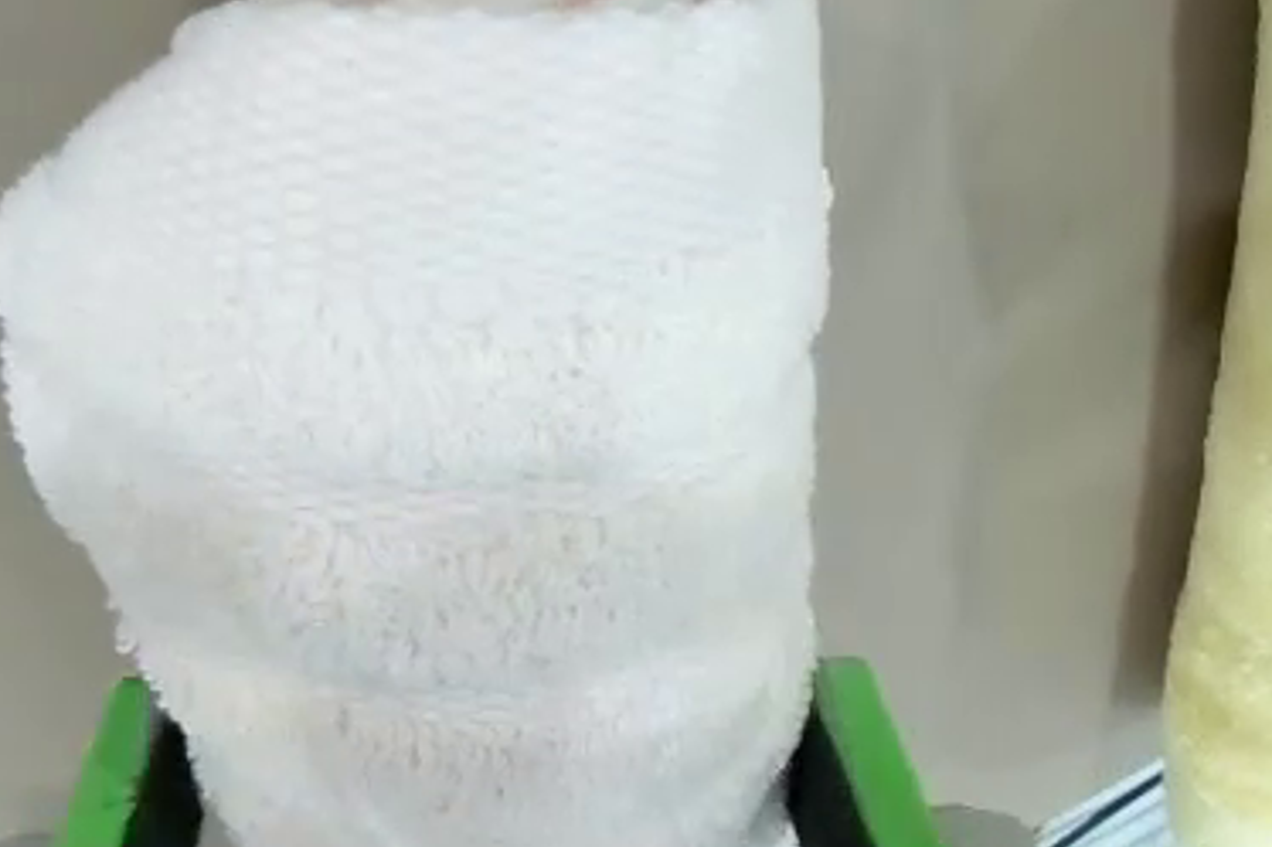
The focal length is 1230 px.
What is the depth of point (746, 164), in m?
0.093
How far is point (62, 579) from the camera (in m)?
0.161
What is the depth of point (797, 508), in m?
0.114
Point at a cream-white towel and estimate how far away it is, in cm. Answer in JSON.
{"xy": [413, 304], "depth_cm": 8.8}
